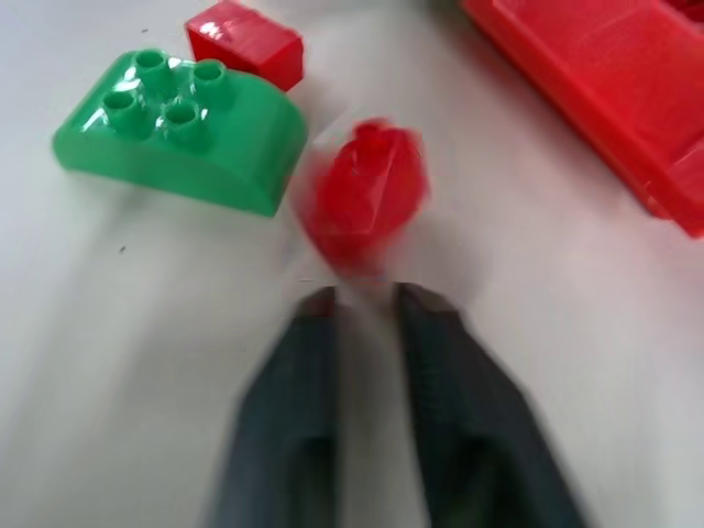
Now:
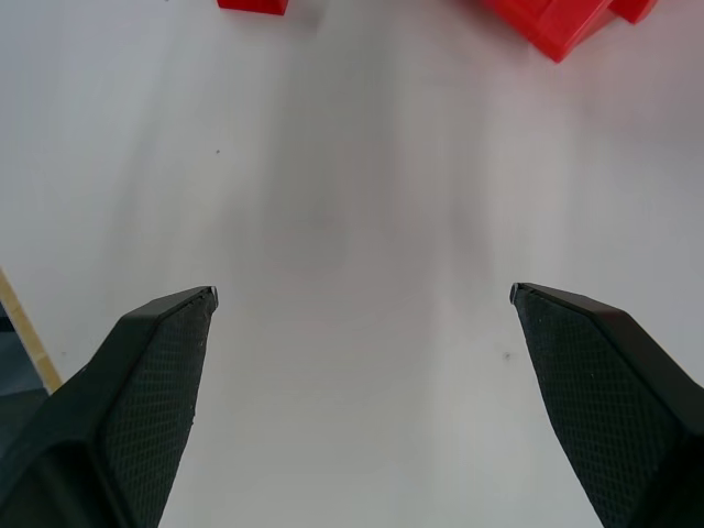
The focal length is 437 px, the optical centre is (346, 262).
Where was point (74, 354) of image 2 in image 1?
out of view
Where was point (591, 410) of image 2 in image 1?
on the gripper
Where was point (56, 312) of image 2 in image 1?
out of view
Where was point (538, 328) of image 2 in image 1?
on the gripper
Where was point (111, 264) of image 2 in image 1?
out of view
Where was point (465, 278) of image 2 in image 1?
out of view
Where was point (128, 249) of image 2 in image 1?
out of view
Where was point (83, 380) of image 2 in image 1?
on the gripper
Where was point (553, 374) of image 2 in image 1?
on the gripper
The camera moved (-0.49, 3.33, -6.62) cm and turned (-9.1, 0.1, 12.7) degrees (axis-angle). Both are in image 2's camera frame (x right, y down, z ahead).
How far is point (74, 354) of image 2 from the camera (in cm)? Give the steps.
Match in image 1: out of view, so can't triangulate
Estimated depth ≈ 16.5 cm
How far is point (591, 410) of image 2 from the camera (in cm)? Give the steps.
Match in image 1: it moves with the camera, so can't triangulate
Estimated depth ≈ 7.2 cm
